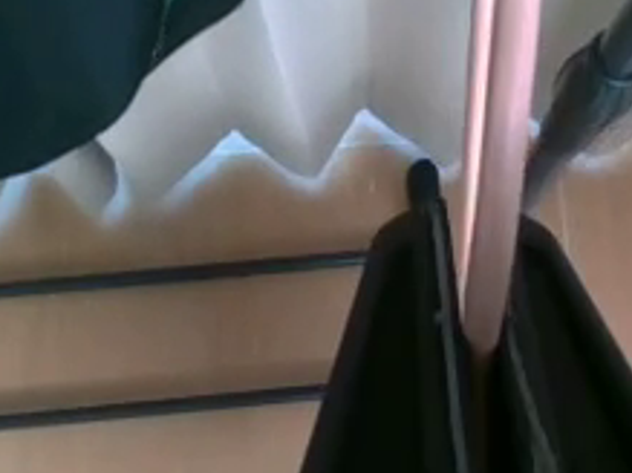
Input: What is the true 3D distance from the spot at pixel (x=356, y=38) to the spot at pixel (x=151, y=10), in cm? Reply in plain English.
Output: A straight line from the spot at pixel (x=356, y=38) to the spot at pixel (x=151, y=10) would be 43.6 centimetres long.
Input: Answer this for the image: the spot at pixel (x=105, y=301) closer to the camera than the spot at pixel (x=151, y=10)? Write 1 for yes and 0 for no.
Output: 0
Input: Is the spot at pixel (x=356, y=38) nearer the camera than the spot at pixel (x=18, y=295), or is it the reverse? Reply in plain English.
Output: For the spot at pixel (x=356, y=38) versus the spot at pixel (x=18, y=295), closer to the camera is the spot at pixel (x=356, y=38).
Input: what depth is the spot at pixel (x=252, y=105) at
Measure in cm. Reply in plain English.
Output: The photo places the spot at pixel (x=252, y=105) at a depth of 103.9 centimetres.
